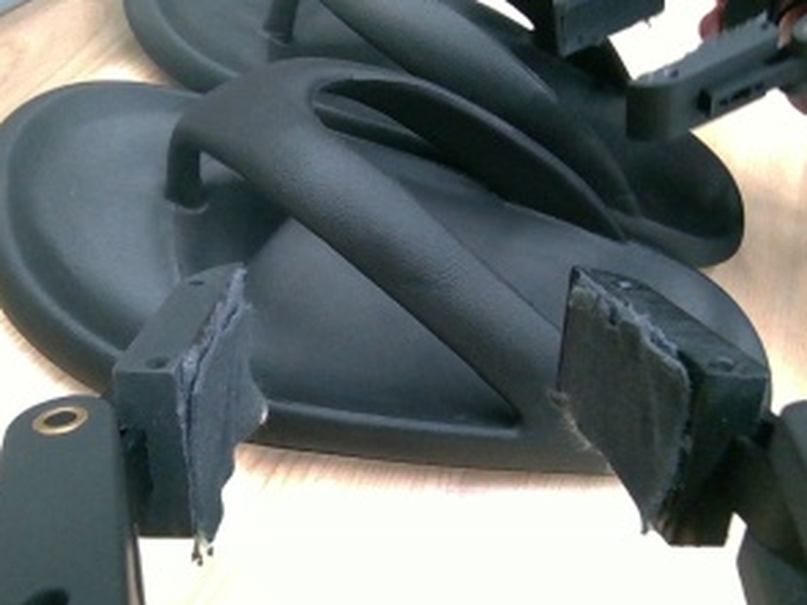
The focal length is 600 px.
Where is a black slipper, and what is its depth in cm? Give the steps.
Location: (408, 379)
Edges: (347, 453), (395, 76)
Span in the image = √((395 - 347)² + (453 - 76)²) = 380 px
Actual span ≈ 11.8 cm
Depth = focal length × actual span / span in the image = 600 × 11.8 / 380 = 18.6 cm
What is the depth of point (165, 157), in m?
0.191
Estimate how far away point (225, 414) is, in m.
0.092
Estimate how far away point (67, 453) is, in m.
0.064
